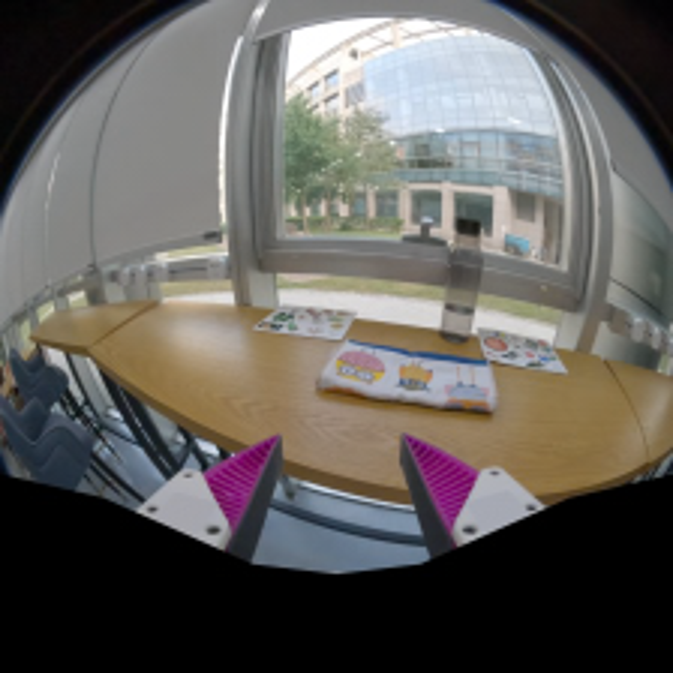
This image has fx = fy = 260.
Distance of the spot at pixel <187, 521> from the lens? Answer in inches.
2.4 inches
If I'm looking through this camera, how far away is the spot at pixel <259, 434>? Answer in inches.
12.4 inches
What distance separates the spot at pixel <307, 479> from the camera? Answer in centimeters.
27.9 centimeters
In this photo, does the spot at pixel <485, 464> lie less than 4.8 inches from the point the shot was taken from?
No
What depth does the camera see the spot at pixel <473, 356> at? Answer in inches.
18.2 inches
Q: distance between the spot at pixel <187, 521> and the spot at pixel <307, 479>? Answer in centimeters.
24.4 centimeters
